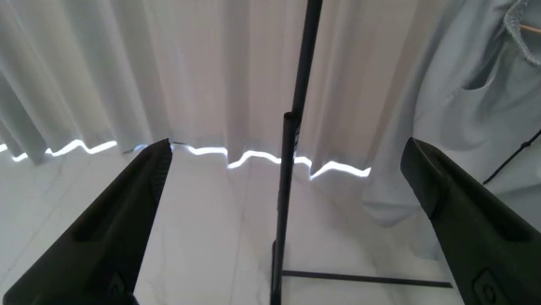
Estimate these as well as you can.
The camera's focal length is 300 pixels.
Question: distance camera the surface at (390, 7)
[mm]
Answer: 942 mm

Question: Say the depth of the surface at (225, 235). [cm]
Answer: 113.2 cm

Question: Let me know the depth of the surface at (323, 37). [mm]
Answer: 1016 mm

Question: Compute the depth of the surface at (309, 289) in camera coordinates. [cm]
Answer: 100.2 cm

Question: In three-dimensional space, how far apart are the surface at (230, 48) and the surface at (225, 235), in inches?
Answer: 26.8 in

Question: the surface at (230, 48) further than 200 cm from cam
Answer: nope

